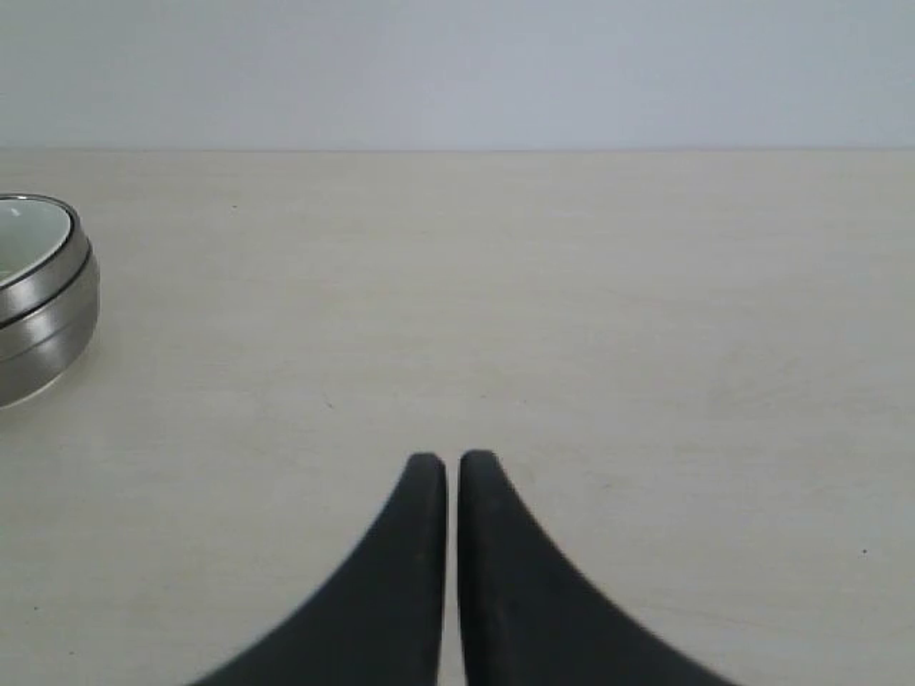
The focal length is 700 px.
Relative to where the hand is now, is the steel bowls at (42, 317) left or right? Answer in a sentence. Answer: Measured against the claw, the steel bowls at (42, 317) lies left.
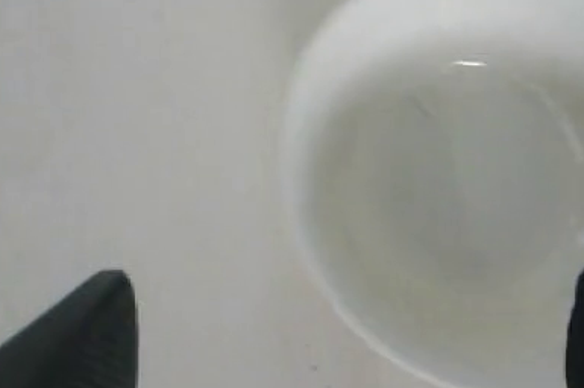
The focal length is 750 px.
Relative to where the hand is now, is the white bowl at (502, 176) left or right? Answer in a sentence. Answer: Measured against the claw, the white bowl at (502, 176) lies right.
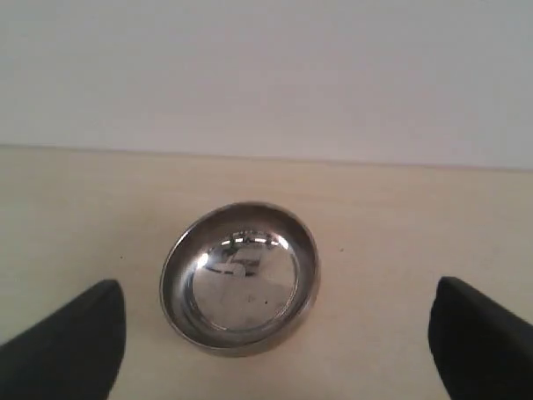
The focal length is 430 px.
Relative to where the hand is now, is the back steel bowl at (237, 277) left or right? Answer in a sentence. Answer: Measured against the claw, the back steel bowl at (237, 277) lies left.
